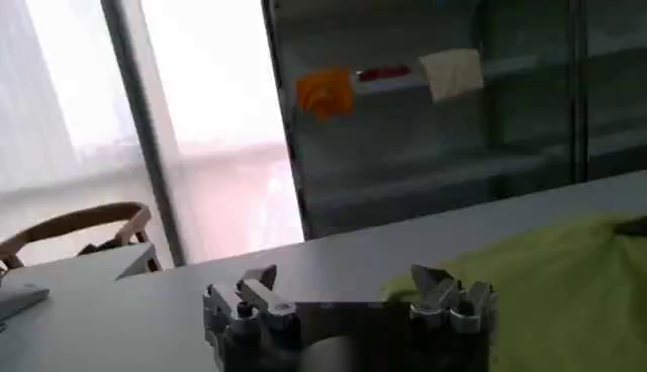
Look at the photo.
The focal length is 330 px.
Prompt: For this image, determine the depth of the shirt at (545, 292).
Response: about 0.35 m

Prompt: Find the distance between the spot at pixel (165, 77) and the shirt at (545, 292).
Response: about 1.73 m

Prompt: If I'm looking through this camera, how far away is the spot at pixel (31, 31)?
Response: about 1.51 m

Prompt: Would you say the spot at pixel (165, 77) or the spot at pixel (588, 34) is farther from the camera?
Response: the spot at pixel (165, 77)

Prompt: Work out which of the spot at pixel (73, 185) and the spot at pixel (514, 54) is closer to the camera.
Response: the spot at pixel (514, 54)

